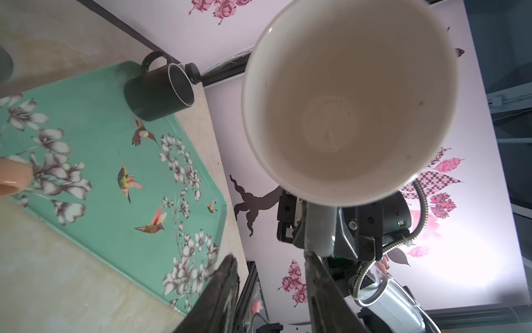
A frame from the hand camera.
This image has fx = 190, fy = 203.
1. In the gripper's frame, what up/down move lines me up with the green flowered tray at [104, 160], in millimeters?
41 millimeters down
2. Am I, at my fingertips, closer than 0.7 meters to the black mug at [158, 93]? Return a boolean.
True
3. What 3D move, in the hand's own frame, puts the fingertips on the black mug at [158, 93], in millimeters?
198 millimeters left, 36 millimeters up, 293 millimeters forward
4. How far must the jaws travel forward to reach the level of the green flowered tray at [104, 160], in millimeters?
192 millimeters
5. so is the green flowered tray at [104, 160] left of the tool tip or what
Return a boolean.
True
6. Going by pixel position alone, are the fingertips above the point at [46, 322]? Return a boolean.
True
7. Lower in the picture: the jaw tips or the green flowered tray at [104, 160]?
The jaw tips
